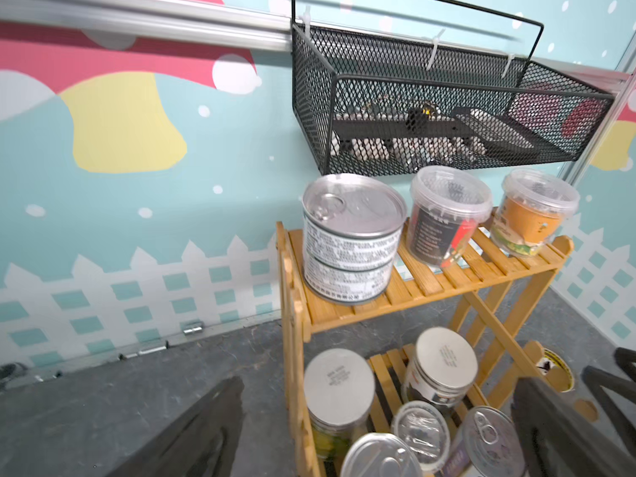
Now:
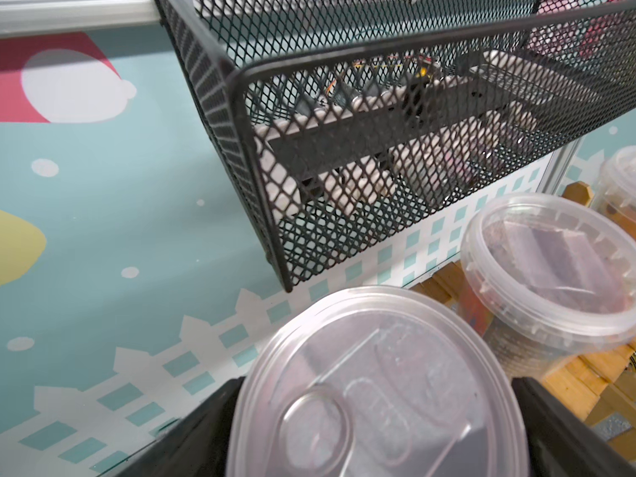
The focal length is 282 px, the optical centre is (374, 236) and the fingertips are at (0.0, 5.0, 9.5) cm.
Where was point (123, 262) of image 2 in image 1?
[217, 181]
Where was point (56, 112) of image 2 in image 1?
[221, 84]
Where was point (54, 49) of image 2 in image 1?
[233, 54]
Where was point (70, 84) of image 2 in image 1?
[233, 72]
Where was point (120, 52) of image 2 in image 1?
[262, 63]
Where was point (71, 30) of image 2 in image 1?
[244, 47]
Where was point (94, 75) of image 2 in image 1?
[245, 71]
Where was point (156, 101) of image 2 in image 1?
[271, 91]
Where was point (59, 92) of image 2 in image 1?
[226, 75]
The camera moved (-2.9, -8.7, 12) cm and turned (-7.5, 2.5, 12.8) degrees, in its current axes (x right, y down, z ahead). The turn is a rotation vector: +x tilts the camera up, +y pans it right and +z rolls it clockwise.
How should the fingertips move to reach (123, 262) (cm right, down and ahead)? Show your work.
Match in image 1: (217, 181)
Lens distortion: small, but non-square pixels can throw off triangulation
Depth by eye ≈ 23.8 cm
Right of the camera = (x - centre x) · depth / focal length = (123 - 374) · 23.8 / 282 = -21.2 cm
Down from the camera = (y - centre y) · depth / focal length = (262 - 236) · 23.8 / 282 = 2.2 cm
From the fingertips = (right, down, depth) - fingertips = (-21.2, 2.2, 23.8) - (0.0, 5.0, 9.5) = (-21.2, -2.8, 14.3) cm
Between the fingers? no
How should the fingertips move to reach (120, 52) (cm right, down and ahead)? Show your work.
Match in image 1: (262, 63)
Lens distortion: small, but non-square pixels can throw off triangulation
Depth by eye ≈ 17.4 cm
Right of the camera ≈ -15.8 cm
Down from the camera ≈ -10.6 cm
From the fingertips = (right, down, depth) - fingertips = (-15.8, -10.6, 17.4) - (0.0, 5.0, 9.5) = (-15.8, -15.6, 7.9) cm
Between the fingers? no
